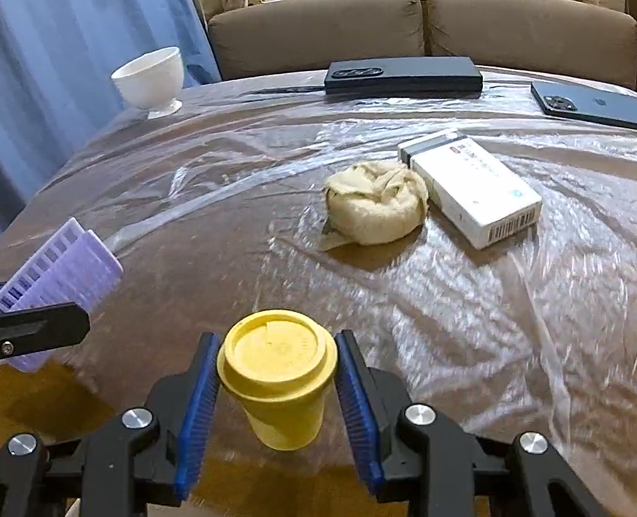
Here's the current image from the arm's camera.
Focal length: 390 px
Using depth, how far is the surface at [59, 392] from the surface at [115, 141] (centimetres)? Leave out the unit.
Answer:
30
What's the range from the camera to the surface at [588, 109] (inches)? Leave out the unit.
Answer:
11
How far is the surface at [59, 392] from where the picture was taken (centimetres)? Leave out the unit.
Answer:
17
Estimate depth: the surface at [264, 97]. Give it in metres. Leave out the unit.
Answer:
0.37
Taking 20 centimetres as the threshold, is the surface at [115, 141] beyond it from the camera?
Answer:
yes
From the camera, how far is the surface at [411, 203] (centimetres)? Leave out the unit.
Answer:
20
